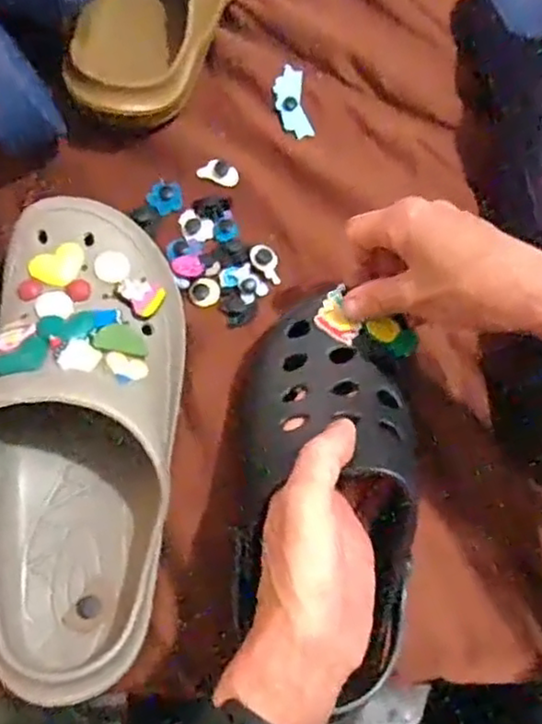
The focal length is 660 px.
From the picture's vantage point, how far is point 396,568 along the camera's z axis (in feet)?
1.160

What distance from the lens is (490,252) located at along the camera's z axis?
32.7cm

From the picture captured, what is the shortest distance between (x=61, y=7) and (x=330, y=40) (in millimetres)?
215

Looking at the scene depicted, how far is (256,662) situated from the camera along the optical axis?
284mm

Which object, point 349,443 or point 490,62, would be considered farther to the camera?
point 490,62

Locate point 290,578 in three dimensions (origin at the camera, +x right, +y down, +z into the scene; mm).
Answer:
(8, 97, 292)

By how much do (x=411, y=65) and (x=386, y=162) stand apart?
0.097m

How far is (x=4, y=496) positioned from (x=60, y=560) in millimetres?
50

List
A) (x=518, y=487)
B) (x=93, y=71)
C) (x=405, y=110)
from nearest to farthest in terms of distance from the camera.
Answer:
(x=518, y=487) < (x=93, y=71) < (x=405, y=110)

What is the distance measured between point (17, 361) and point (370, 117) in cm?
33.2

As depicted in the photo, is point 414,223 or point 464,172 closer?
point 414,223

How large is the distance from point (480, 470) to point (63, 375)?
0.880ft

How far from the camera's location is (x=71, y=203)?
415mm

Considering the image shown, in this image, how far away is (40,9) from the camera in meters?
0.450

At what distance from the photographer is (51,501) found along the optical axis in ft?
1.281

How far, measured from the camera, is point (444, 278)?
33.7cm

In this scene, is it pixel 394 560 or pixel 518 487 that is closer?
pixel 394 560

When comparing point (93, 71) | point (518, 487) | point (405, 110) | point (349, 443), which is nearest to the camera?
point (349, 443)

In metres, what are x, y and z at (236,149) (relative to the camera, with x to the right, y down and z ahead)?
(-0.027, -0.160, 0.503)

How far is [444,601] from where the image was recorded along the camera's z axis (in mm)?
412

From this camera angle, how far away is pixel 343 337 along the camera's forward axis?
40.2 cm

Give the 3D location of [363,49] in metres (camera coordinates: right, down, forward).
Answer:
(0.074, -0.254, 0.547)

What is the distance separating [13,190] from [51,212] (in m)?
0.099
